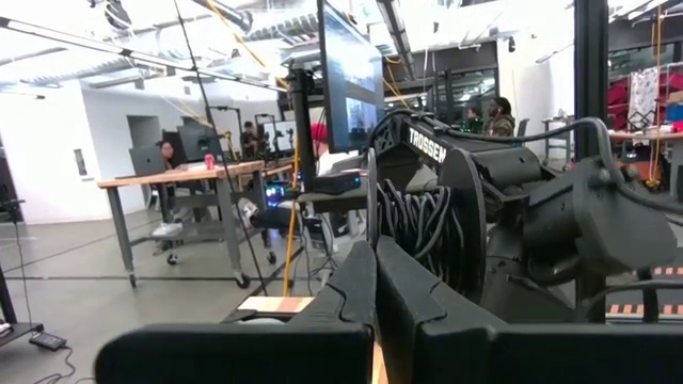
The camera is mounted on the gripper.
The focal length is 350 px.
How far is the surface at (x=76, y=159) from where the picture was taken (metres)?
~5.098 m
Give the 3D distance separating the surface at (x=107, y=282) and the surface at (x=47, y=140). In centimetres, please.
~324.6 cm
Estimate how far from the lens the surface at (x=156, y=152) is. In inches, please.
~119.1 in
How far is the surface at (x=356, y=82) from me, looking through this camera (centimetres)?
~118.6 cm
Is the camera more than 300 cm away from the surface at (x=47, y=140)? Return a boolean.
true
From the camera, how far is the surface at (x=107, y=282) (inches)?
~125.4 in
